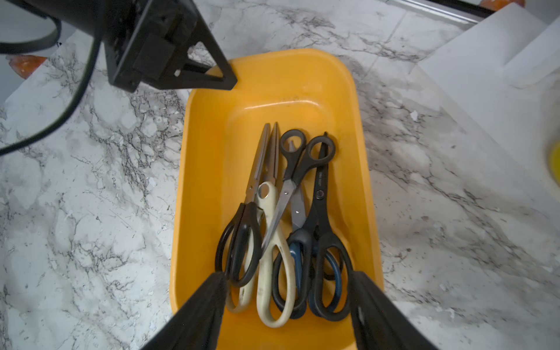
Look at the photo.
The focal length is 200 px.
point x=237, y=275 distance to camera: 184 millimetres.
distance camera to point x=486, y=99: 215 millimetres.
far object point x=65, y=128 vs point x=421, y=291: Point x=65, y=128.
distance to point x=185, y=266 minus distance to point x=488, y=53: -64 millimetres.
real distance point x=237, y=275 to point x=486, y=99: 315 millimetres.
